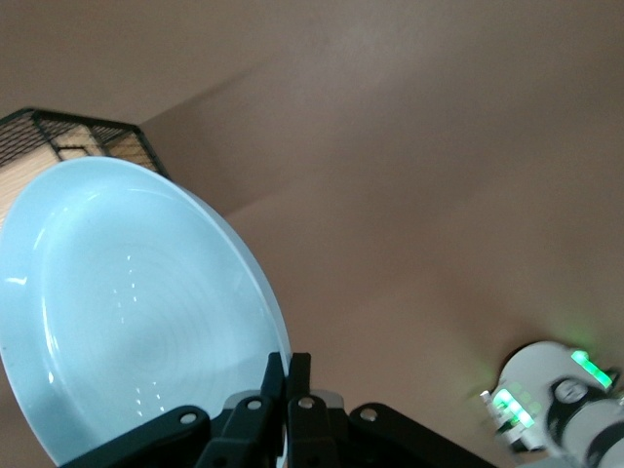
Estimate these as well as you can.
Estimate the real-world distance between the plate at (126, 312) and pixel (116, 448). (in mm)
Around 98 mm.

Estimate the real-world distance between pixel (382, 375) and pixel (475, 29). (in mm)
Around 579 mm.

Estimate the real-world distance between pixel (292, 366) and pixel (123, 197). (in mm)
Around 105 mm.

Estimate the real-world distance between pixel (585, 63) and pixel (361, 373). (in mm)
Around 615 mm.

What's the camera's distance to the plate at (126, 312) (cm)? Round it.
Around 18 cm.

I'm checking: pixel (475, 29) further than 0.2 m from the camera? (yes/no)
Yes.

